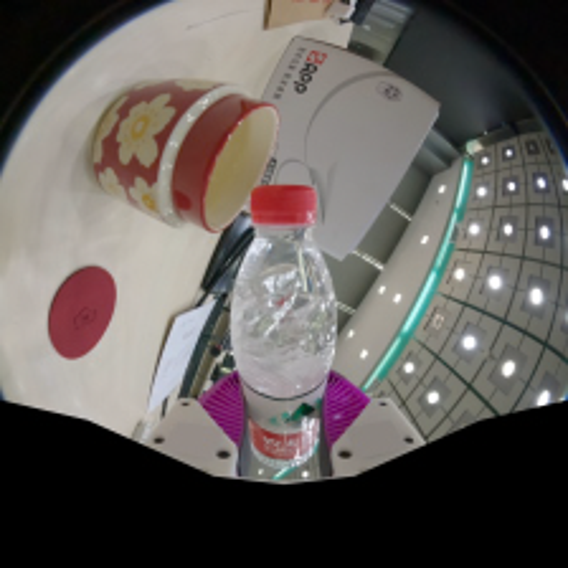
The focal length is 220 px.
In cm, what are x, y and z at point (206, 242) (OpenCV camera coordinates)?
(-13.6, -7.0, 36.2)

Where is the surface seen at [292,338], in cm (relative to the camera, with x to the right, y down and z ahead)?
(0.3, 2.3, 8.9)

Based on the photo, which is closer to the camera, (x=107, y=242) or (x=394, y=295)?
(x=107, y=242)

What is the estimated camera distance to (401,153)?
8.62 inches

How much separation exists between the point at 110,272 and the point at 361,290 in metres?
5.377

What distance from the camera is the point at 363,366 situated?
364.8 centimetres

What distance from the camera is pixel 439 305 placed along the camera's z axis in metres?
2.500

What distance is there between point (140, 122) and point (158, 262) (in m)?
0.199

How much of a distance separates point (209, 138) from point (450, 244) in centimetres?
377.5

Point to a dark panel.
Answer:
(495, 292)

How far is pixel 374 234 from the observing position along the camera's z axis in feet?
15.250

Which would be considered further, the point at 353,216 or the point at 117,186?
the point at 353,216

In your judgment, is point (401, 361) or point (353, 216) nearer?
point (353, 216)

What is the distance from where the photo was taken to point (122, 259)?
162mm

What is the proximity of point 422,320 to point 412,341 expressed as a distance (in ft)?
1.090

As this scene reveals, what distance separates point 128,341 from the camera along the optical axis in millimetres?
222

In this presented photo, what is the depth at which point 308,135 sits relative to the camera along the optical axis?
9.59 inches

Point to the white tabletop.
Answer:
[90,242]

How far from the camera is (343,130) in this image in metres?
0.225
